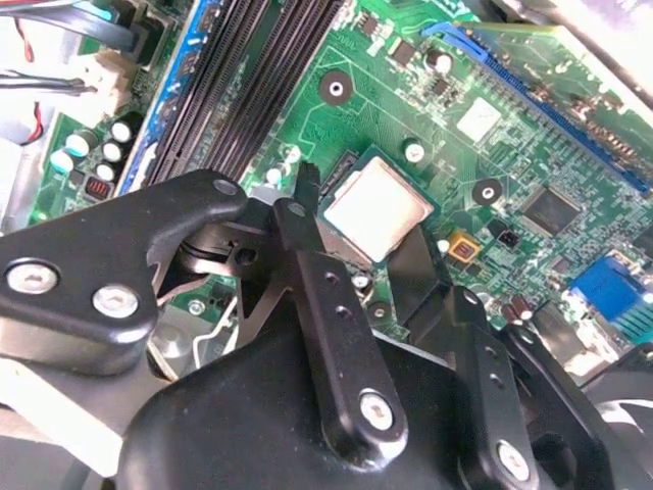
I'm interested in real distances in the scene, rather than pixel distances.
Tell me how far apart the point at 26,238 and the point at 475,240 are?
160mm

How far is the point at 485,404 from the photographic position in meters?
0.082

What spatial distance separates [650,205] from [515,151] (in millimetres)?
67

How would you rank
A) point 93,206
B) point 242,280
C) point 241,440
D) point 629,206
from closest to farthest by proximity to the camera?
1. point 241,440
2. point 93,206
3. point 242,280
4. point 629,206

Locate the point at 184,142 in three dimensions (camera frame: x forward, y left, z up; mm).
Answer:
(148, 52, 36)

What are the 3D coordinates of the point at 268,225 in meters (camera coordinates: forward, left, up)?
(0.114, 0.016, 0.005)

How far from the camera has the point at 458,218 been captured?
171mm

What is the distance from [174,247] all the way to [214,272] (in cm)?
2.1

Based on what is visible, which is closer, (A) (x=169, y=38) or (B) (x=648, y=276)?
(A) (x=169, y=38)

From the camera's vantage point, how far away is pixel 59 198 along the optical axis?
0.537 ft

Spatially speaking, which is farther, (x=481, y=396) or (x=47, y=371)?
(x=481, y=396)

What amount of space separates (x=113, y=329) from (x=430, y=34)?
0.427 feet

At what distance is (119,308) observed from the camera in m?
0.065

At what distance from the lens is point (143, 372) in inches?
2.69

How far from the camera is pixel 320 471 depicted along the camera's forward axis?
0.197ft

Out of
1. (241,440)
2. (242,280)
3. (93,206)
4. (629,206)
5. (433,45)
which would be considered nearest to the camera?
(241,440)

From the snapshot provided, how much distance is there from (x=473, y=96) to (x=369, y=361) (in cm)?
11.3

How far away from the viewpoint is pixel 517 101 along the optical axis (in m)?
0.147

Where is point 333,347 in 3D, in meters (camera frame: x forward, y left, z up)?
(0.074, -0.001, -0.019)

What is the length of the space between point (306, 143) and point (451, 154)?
0.185 ft

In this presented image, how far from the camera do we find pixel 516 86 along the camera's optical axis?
0.134 meters

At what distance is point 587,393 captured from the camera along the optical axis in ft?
0.496

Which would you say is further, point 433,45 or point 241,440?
point 433,45
